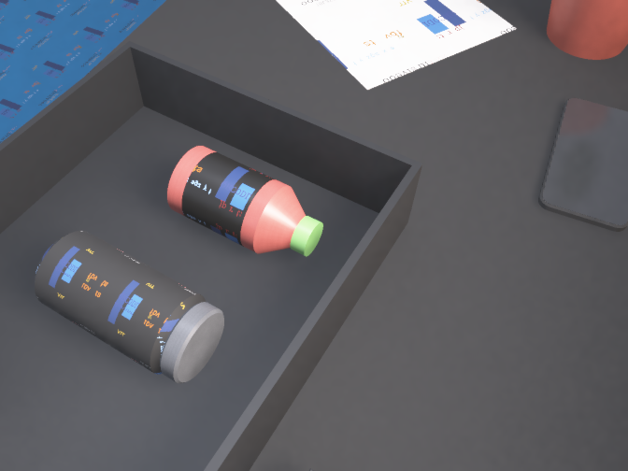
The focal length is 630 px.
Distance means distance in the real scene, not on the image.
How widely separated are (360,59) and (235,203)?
0.289m

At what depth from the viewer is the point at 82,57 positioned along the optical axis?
192.5 cm

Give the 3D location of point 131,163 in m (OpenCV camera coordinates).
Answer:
(-0.173, -0.068, 0.589)

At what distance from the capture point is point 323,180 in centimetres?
57.1

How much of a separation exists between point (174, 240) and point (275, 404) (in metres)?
0.190

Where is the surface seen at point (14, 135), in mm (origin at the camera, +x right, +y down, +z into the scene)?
(-245, -82, 506)

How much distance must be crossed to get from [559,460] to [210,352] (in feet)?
0.833

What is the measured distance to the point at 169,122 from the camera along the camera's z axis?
624mm

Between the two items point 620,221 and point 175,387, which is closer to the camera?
point 175,387

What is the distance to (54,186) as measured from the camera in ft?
1.865

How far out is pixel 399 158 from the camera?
19.88 inches

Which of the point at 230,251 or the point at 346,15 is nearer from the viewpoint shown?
the point at 230,251

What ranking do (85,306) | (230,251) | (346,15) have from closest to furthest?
(85,306), (230,251), (346,15)

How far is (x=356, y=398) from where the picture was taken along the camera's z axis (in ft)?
1.512

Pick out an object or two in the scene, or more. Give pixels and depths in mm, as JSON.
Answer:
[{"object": "bottle", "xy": [240, 204], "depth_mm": 491}, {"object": "jar", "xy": [129, 306], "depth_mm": 426}, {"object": "phone", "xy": [593, 164], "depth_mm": 601}]

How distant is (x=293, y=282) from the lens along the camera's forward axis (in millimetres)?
516

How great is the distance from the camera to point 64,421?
0.438 meters

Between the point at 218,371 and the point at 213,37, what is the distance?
16.25 inches
